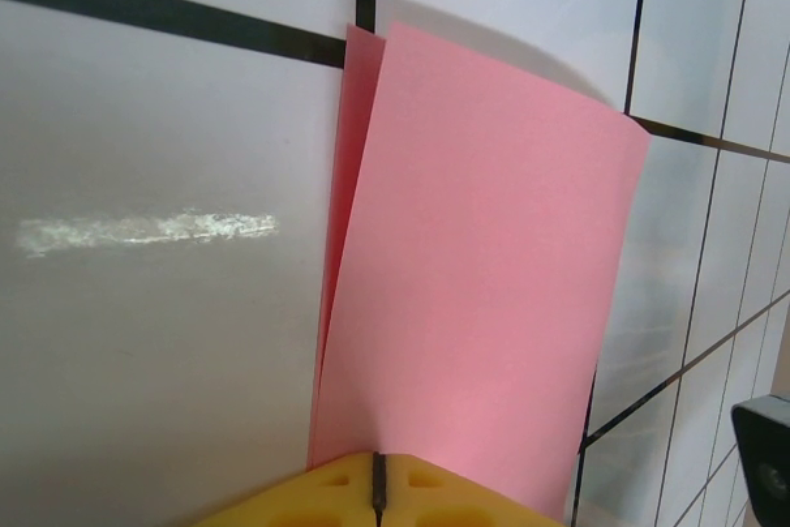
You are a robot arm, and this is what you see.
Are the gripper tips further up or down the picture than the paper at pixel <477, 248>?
down
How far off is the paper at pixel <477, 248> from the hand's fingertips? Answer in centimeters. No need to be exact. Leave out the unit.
5
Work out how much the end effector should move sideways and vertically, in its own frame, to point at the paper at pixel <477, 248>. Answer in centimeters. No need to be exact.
2 to the right, 3 up
